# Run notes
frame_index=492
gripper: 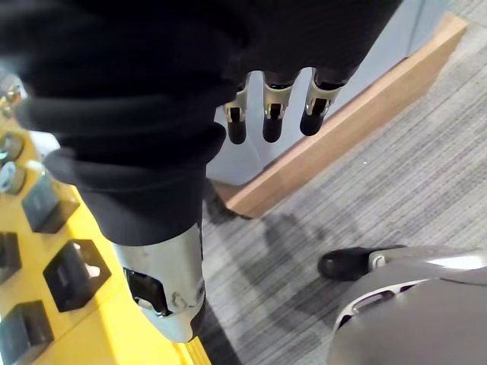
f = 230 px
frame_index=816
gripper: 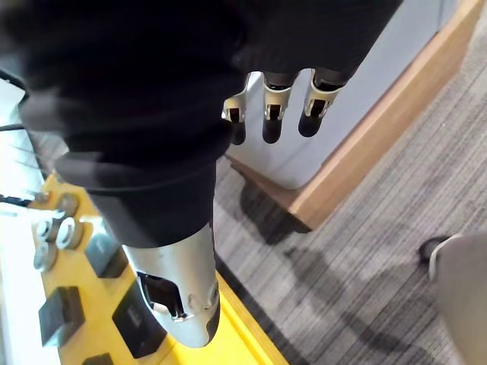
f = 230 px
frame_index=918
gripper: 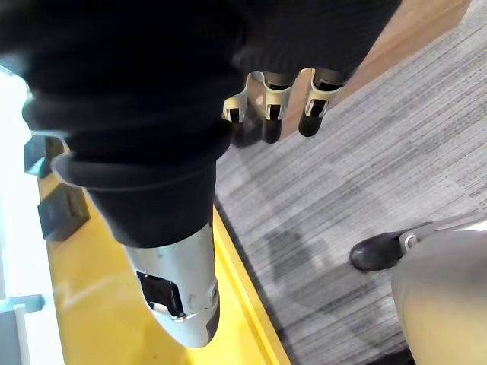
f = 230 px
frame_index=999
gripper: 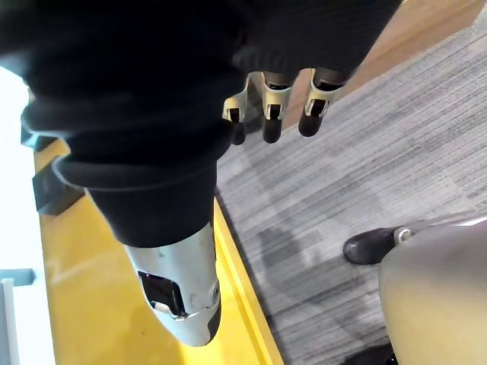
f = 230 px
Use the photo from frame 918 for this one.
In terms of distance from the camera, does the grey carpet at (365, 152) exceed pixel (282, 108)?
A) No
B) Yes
B
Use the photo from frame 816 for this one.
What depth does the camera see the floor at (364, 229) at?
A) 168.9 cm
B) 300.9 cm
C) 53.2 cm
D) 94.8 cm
C
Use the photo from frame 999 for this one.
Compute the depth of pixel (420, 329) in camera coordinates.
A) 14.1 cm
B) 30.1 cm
A
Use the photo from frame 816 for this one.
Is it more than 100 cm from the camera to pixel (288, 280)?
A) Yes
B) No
B
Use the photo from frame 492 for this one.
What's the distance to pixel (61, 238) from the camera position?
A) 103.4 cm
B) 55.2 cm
B
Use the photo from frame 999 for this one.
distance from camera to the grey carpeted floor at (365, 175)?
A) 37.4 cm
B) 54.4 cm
B
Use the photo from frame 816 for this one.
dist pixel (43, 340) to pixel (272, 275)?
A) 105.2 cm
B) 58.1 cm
B
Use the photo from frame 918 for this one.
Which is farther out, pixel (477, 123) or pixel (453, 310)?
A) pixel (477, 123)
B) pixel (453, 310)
A
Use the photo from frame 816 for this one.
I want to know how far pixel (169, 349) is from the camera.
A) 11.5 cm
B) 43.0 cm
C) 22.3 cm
B
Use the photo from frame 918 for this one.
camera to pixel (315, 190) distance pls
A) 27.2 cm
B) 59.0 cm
B
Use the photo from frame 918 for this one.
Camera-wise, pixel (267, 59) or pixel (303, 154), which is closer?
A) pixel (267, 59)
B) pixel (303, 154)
A
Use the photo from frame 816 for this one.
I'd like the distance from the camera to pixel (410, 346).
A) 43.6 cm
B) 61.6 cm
A
